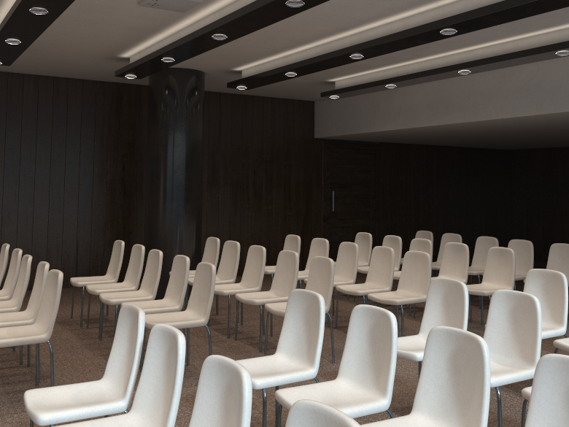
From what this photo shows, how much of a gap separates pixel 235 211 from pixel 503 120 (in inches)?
186

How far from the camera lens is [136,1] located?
213 inches

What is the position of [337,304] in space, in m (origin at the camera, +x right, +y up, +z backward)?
(0.58, -0.98, -7.21)

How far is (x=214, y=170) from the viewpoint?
10.8m

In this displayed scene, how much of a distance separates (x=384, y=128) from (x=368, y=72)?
5.18 feet

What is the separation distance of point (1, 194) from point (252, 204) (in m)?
4.10

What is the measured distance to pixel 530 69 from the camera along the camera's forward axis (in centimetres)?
783

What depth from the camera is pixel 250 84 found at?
335 inches

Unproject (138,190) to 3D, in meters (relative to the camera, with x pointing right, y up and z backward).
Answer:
(-2.33, 0.36, -10.17)

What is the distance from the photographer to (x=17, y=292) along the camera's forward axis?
5.91 m

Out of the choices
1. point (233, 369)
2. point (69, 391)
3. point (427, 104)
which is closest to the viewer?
point (233, 369)

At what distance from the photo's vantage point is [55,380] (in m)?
5.19

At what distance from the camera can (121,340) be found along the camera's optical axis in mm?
3593

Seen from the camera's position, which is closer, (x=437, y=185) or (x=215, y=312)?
(x=215, y=312)

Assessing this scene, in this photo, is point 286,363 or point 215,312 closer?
point 286,363

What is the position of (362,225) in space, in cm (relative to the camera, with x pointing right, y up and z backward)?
(152, -23, -1259)

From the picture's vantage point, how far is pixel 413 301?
6399 millimetres

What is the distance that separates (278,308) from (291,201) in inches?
233

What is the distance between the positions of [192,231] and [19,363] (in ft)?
11.4

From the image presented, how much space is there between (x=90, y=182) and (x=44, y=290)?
15.9ft

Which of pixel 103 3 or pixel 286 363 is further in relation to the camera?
pixel 103 3

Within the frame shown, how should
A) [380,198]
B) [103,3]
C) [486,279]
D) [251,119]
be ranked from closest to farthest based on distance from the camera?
[103,3]
[486,279]
[251,119]
[380,198]

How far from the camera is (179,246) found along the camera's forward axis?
8703mm
